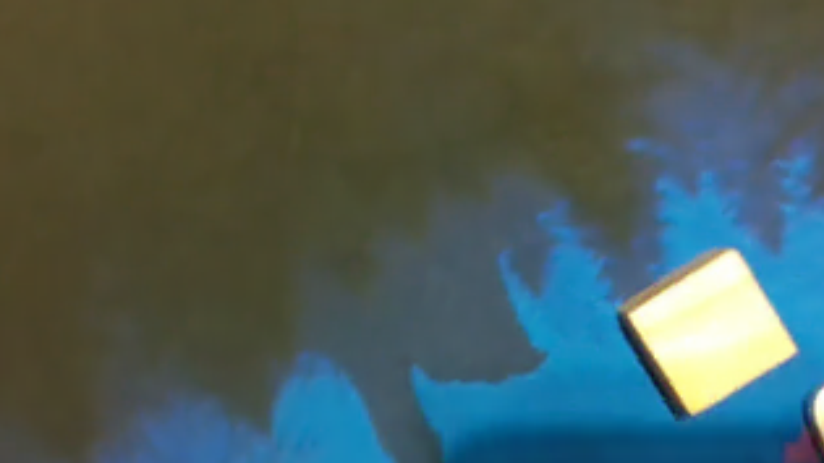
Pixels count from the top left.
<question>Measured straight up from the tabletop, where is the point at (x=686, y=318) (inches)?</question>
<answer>~1.2 inches</answer>
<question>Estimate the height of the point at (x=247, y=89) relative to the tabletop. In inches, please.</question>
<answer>~0.0 inches</answer>
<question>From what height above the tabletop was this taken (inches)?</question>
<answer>~12.3 inches</answer>
